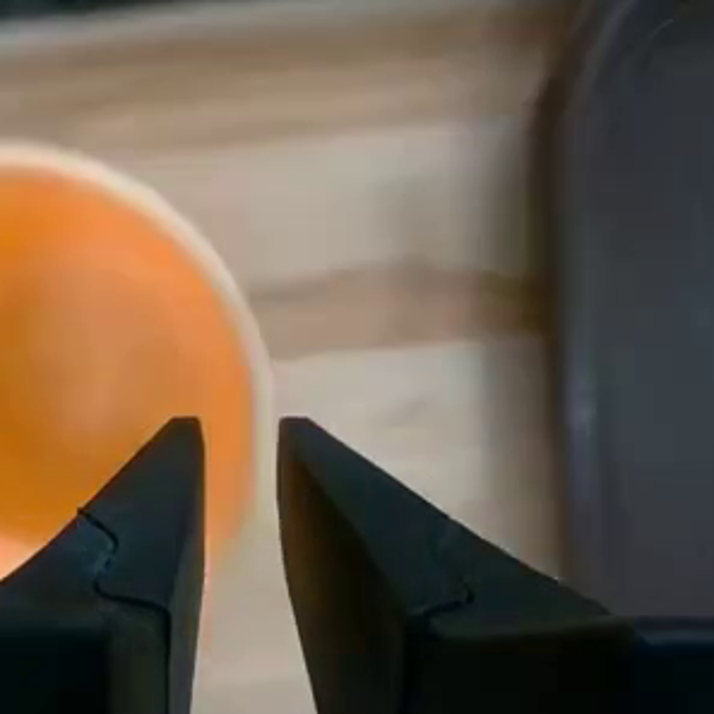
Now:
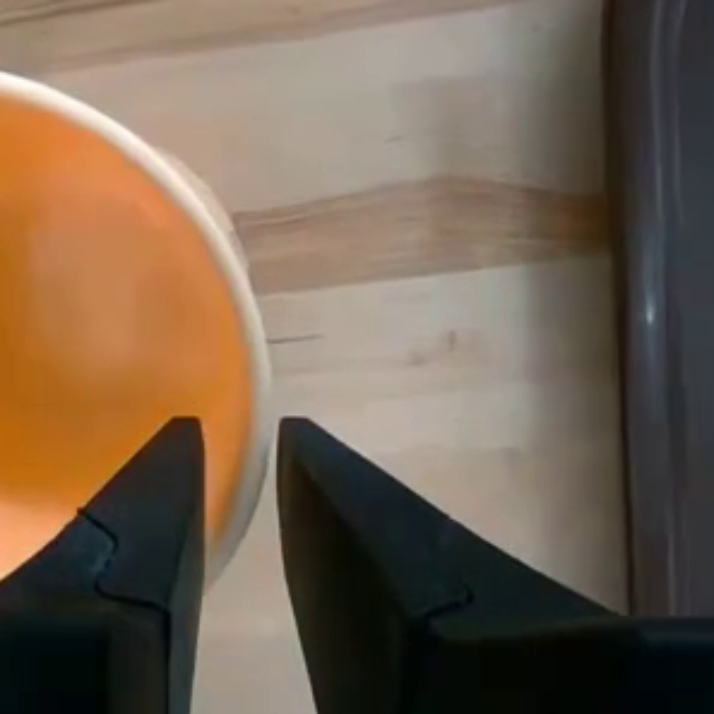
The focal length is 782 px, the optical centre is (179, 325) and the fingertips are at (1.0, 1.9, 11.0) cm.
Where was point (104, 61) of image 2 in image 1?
[123, 156]
